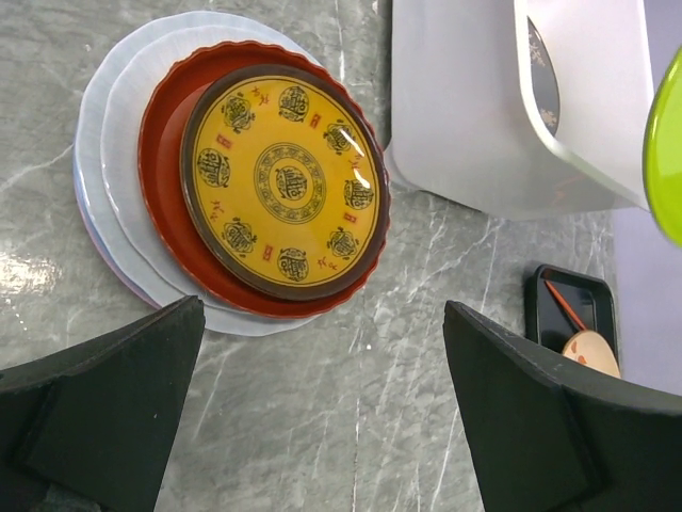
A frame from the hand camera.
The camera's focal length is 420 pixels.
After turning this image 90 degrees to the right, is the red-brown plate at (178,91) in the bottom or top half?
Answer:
top
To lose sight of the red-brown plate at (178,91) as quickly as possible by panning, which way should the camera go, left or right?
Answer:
right
